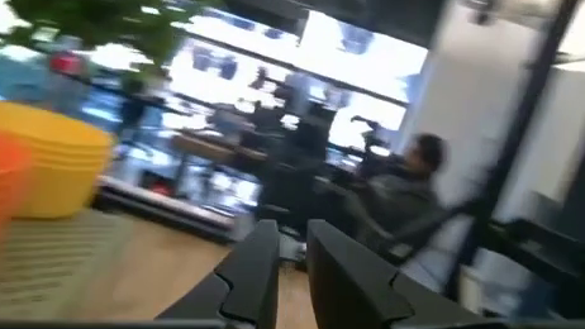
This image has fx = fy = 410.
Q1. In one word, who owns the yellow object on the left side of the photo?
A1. Unknown

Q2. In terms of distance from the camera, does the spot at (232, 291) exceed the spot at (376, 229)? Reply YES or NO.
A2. NO.

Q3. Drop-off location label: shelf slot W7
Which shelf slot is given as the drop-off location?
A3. The drop-off location is shelf slot W7.

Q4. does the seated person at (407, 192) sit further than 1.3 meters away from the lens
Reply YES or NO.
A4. YES.

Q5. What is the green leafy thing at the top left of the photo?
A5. A plant

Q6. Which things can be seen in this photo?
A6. There are dark gripper fingers, a yellow object, an orange object, green leaves, a person with dark hair, large windows and a wooden-looking floor.

